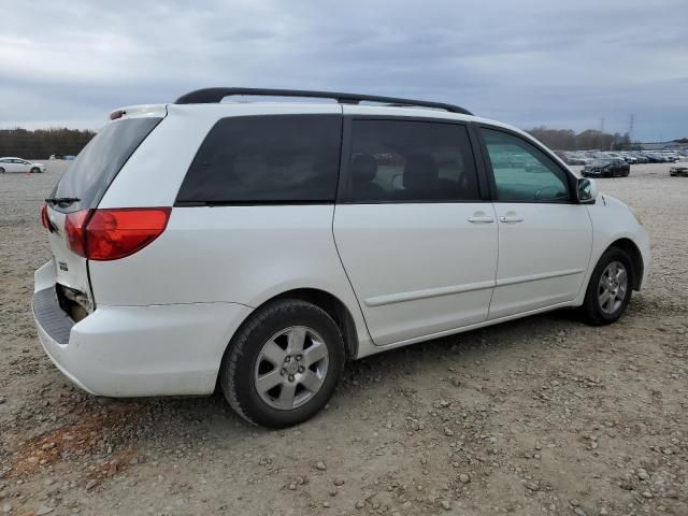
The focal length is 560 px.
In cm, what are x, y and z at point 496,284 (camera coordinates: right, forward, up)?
(105, 387, -18)

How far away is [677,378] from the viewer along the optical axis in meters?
3.76

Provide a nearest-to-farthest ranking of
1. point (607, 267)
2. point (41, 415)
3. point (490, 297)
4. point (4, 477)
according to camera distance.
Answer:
1. point (4, 477)
2. point (41, 415)
3. point (490, 297)
4. point (607, 267)

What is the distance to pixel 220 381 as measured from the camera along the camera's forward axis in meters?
2.92

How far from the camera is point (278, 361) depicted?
296 cm

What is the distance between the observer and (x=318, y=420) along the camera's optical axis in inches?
127

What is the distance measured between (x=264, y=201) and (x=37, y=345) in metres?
2.59

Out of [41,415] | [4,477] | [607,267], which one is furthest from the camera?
[607,267]

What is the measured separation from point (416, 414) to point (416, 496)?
76 centimetres

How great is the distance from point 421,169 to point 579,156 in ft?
232

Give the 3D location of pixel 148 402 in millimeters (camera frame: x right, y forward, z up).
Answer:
(-1182, 3396, -876)

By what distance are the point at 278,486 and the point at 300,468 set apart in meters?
0.17

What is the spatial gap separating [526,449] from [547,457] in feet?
0.37

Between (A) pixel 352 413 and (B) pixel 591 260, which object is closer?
(A) pixel 352 413

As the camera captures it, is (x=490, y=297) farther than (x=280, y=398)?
Yes

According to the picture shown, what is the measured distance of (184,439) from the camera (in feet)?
9.93

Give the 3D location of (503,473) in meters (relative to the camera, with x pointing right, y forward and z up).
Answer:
(0.77, 2.71, -1.04)

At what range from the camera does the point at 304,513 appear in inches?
96.0

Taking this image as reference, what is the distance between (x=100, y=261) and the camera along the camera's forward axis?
254 centimetres

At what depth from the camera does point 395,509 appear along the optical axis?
2.47m

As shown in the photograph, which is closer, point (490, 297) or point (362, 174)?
point (362, 174)

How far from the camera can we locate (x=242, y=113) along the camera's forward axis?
9.59ft

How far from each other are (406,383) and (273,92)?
2016mm
